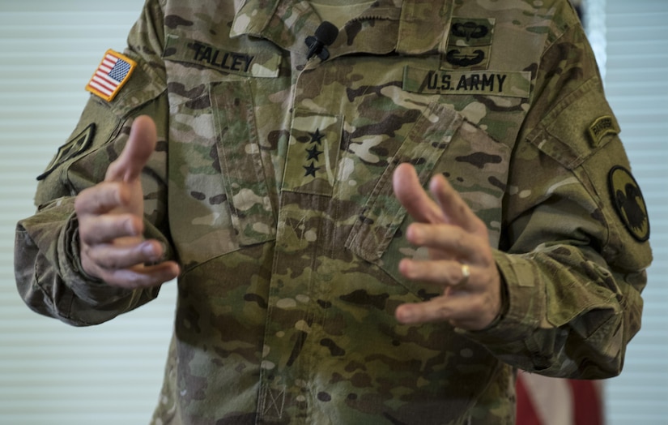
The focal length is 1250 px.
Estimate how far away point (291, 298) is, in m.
1.173
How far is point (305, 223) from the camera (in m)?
1.184
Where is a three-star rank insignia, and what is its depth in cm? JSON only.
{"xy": [312, 153], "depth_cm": 119.5}
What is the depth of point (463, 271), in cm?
96.4
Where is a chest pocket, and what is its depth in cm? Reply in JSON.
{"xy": [430, 160], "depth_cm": 118.4}
